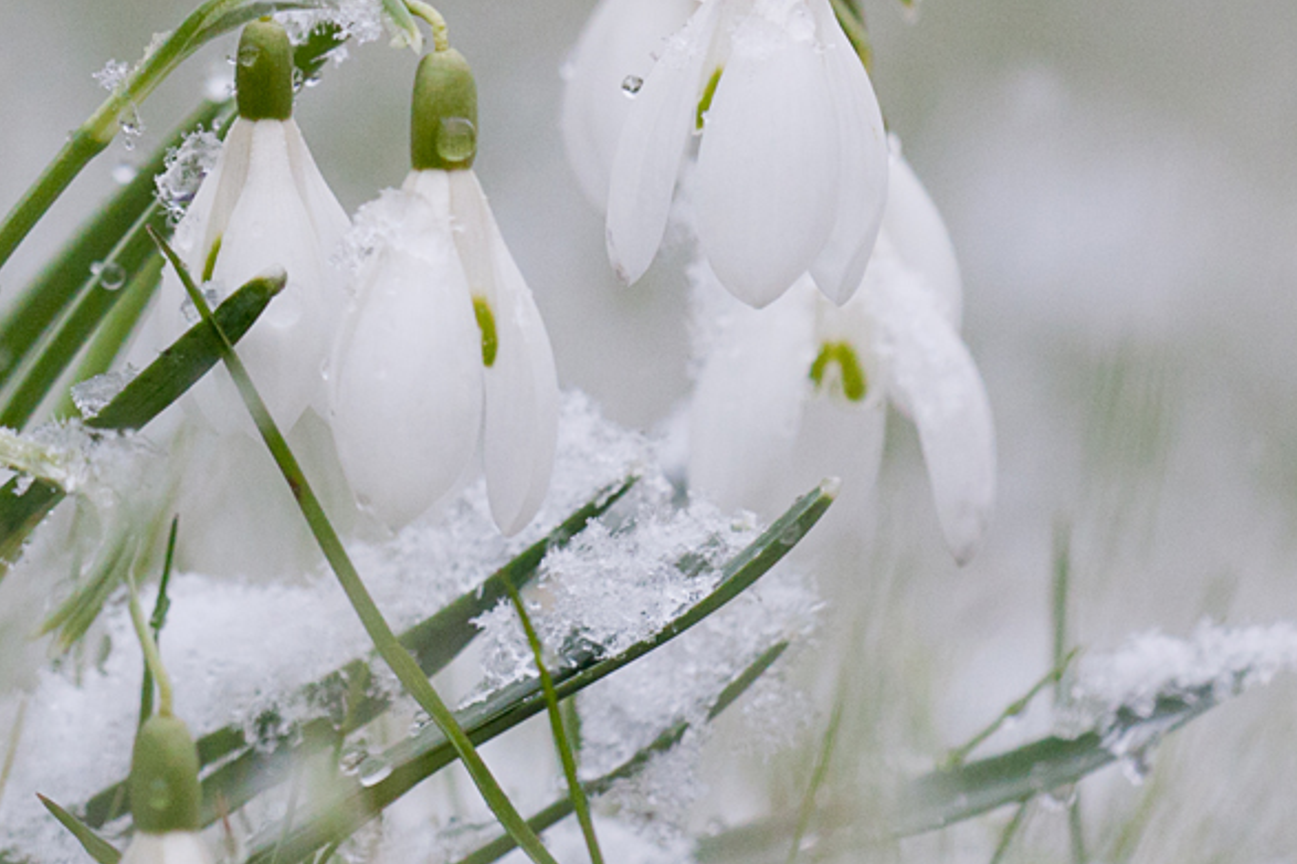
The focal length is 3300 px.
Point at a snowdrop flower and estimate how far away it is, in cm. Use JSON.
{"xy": [440, 334], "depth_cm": 17.2}
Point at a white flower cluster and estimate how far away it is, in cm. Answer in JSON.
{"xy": [652, 157], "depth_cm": 18.2}
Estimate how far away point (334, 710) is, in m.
0.203
